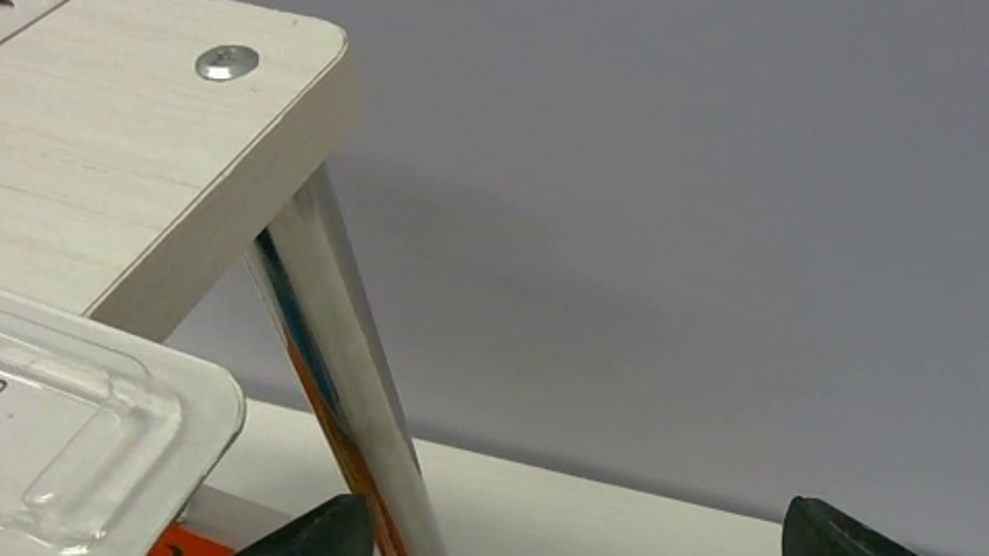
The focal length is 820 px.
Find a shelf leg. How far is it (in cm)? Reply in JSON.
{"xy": [303, 265], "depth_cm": 18.5}
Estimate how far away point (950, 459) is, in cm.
39.4
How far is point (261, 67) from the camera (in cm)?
15.5
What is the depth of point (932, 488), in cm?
41.8
